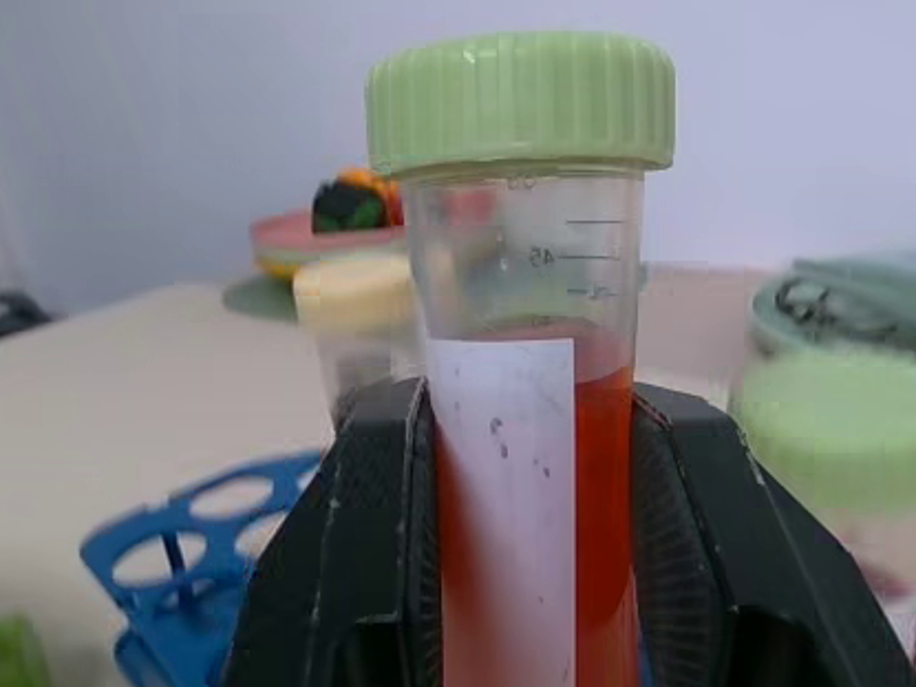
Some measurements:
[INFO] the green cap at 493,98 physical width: 1 cm.
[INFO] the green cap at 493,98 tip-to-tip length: 3 cm.
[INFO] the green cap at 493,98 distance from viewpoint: 8 cm.
